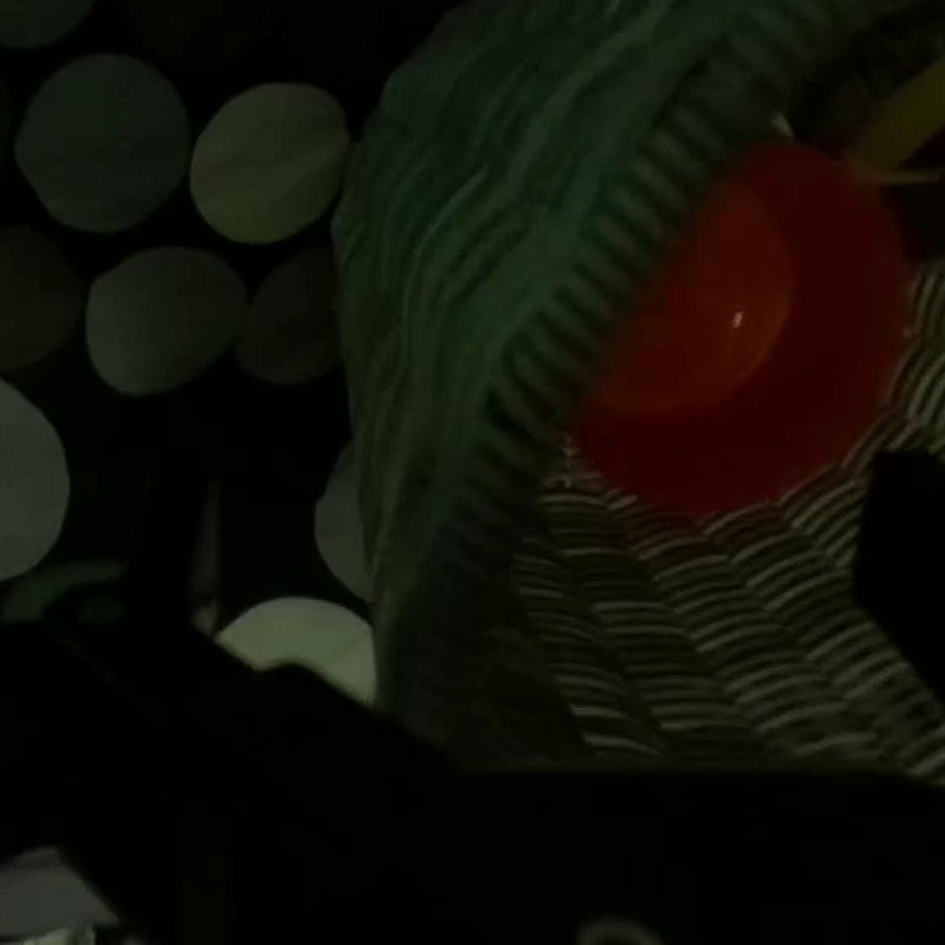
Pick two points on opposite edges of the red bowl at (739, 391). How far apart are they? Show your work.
Real size ~ 12.2 cm
Edge pixels: (665, 507), (866, 187)
Apparent size = sqrt((866 - 665)**2 + (507 - 187)**2) = 378 px
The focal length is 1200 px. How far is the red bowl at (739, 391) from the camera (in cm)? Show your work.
Distance from the camera = focal length * real size / apparent size = 1200 * 12.2 / 378 = 38.7 cm
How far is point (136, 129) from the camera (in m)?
0.371
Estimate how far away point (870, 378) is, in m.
0.394
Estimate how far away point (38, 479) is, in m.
0.411
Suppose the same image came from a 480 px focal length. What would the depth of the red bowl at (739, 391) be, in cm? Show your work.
Distance from the camera = focal length * real size / apparent size = 480 * 12.2 / 378 = 15.5 cm
